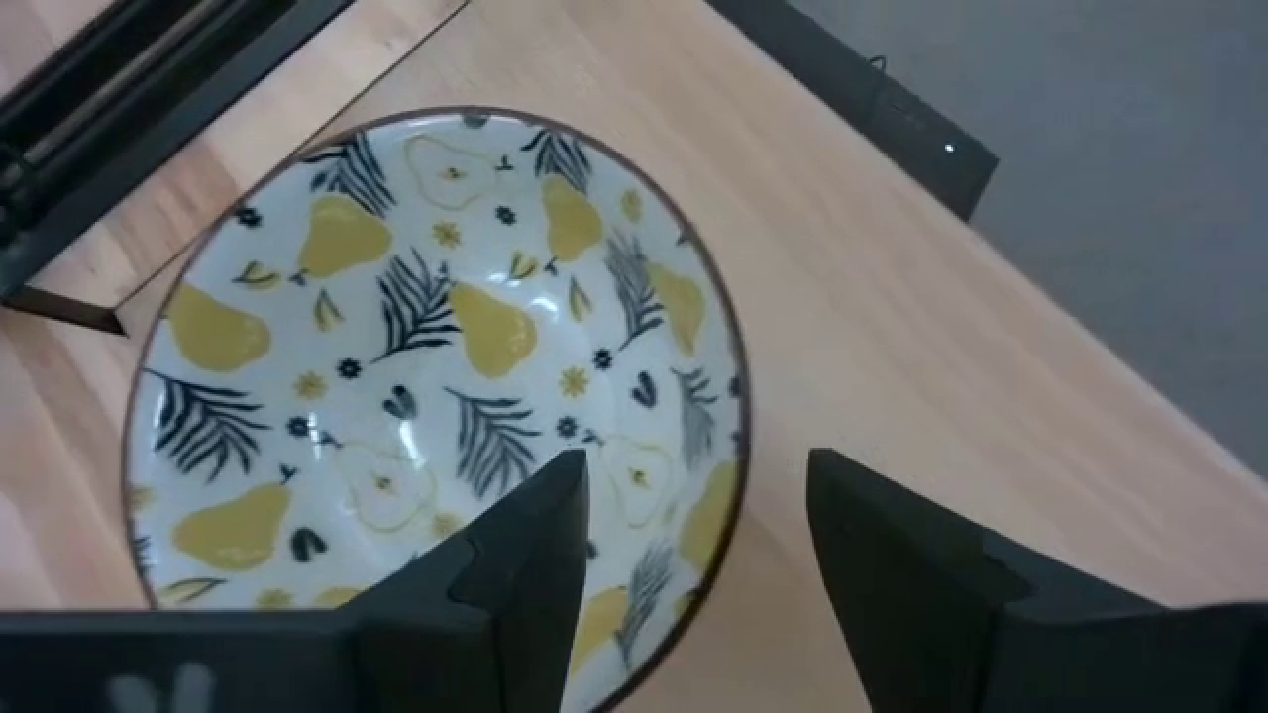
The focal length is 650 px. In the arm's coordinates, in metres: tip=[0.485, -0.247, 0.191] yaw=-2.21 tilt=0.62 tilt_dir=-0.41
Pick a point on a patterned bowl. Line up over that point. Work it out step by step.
Patterned bowl: at (446, 315)
Where the gripper would land: (699, 469)
Gap right in the image: about -0.065 m
Gap up in the image: about 0.042 m
Image right, in the arm's axes = (cos(yaw), sin(yaw)) = (cos(-2.21), sin(-2.21)) = (-0.597, -0.803)
Image up, in the arm's axes = (-sin(yaw), cos(yaw)) = (0.803, -0.597)
Move = gap right * image right + gap up * image up = -0.065 * (-0.597, -0.803) + 0.042 * (0.803, -0.597) = (0.073, 0.027) m
Target = tip + move = (0.485, -0.247) + (0.073, 0.027) = (0.558, -0.220) m
Length of the move = sqrt(0.073^2 + 0.027^2) = 0.078 m
Lined up before the move (within 0.02 m)? 0.078 >= 0.02, so no
